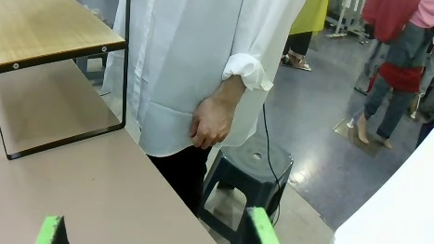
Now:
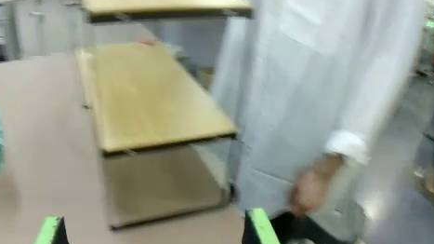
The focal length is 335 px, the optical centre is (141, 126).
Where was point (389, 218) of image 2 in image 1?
[321, 167]
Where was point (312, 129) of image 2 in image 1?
[209, 54]
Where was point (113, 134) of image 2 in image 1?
out of view
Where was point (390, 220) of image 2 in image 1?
[322, 169]
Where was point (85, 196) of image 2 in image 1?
out of view
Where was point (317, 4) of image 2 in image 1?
out of view
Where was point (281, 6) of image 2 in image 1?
out of view
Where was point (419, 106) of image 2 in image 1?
[348, 64]
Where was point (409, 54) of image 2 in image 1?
out of view
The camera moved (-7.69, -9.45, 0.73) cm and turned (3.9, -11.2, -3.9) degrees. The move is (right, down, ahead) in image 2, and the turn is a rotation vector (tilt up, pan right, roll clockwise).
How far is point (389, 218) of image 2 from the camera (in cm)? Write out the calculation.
In image 1: (321, 167)
Lens distortion: too large to triangulate
Depth ≈ 156.5 cm
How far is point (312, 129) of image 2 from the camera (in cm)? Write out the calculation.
In image 1: (209, 54)
Lens distortion: too large to triangulate
Depth ≈ 62.5 cm
